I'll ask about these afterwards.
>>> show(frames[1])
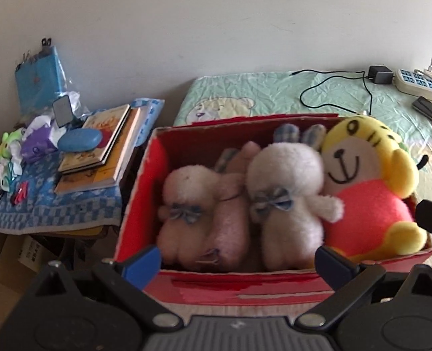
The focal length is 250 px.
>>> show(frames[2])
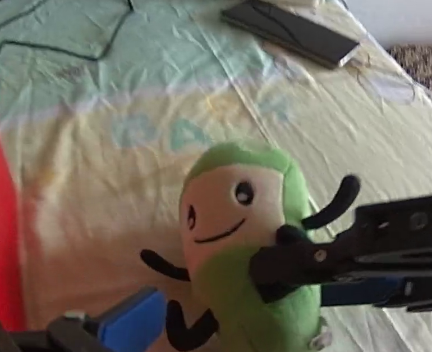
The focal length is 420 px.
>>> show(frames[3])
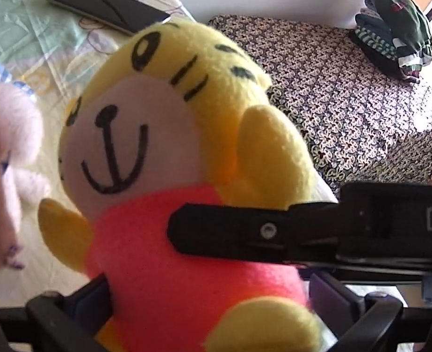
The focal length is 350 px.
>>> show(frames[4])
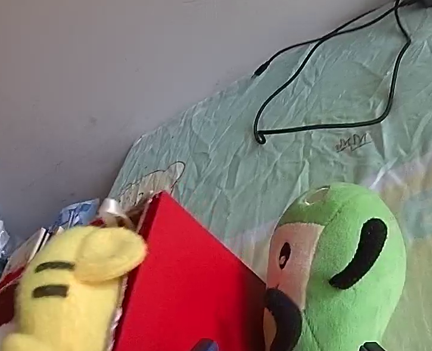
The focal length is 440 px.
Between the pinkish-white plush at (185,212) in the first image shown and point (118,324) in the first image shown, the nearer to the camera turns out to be point (118,324) in the first image shown.
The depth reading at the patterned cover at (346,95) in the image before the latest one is 72.8 centimetres.
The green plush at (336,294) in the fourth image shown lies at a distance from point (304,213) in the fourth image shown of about 4.9 centimetres.
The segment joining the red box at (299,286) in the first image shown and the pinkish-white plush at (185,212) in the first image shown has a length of 14.3 centimetres.
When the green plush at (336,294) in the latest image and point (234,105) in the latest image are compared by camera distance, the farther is point (234,105) in the latest image.
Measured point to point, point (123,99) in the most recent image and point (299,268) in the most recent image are 54.5 centimetres apart.
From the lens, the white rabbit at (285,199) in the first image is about 21.3 centimetres away.
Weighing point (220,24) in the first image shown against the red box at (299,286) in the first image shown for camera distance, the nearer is the red box at (299,286) in the first image shown.
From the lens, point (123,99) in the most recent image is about 69.0 centimetres away.
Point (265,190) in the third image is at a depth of 11.5 centimetres.
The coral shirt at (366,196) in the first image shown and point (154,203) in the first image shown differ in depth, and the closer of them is the coral shirt at (366,196) in the first image shown.
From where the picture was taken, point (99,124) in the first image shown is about 58.5 centimetres away.
